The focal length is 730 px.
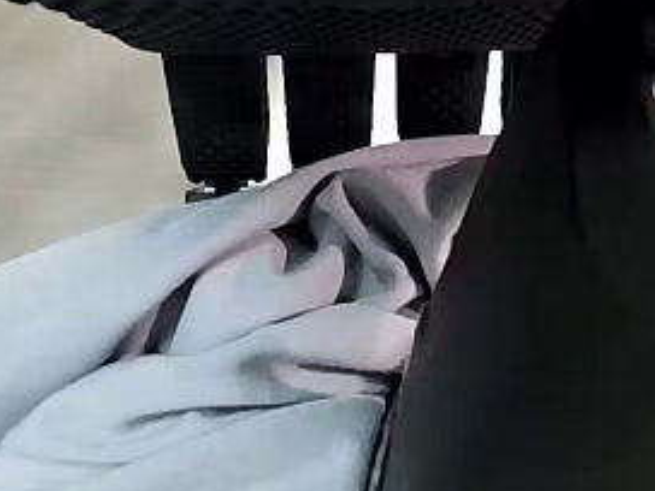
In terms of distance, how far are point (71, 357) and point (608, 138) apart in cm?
10.2

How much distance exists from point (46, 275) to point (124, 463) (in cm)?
3.5

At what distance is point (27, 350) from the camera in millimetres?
131

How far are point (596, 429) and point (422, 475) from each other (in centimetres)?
2.8

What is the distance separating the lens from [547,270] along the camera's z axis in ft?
0.218

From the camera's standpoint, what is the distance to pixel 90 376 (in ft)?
0.428

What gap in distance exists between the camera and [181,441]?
0.418 feet

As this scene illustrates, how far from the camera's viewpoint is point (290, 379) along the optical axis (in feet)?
0.409

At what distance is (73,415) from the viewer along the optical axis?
131 mm

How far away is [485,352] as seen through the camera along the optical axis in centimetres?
7.8

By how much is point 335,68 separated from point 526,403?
0.059 m

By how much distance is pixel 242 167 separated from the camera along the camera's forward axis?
0.424 ft

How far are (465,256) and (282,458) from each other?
59 mm

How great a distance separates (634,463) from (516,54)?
1.85 inches

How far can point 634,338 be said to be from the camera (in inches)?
2.49

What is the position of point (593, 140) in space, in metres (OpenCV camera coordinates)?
(0.022, -0.009, 0.059)

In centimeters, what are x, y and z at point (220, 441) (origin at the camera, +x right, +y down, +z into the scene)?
(-1.8, 3.2, 12.6)

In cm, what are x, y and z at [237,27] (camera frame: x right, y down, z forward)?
(-1.1, -2.6, 8.5)
